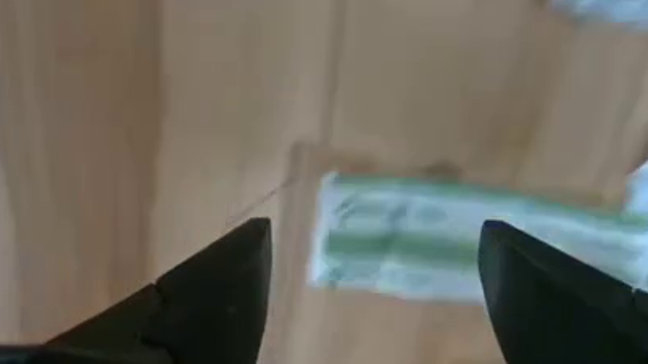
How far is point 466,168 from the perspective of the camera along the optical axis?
0.128 meters

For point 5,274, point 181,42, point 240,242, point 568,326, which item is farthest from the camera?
point 5,274

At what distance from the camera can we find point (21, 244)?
0.137 m

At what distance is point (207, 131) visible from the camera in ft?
0.410

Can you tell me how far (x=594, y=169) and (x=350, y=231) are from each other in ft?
0.206

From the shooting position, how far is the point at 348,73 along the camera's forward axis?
119 mm

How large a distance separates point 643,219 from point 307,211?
3.37 inches

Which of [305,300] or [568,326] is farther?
[305,300]

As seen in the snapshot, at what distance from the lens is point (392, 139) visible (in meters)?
0.126

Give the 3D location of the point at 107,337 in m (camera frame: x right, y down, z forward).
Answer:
(-0.025, 0.018, 0.062)

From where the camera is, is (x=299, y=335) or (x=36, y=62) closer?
(x=36, y=62)

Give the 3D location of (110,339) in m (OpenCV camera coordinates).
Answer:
(-0.025, 0.018, 0.061)

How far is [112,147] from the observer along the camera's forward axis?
0.126 m

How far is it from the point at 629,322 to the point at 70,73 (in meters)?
0.119

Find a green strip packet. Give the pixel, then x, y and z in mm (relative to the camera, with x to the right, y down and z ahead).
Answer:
(460, 242), at (35, 15, 135)

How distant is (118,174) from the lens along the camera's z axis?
0.424ft

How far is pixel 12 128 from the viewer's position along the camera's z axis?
0.124 m
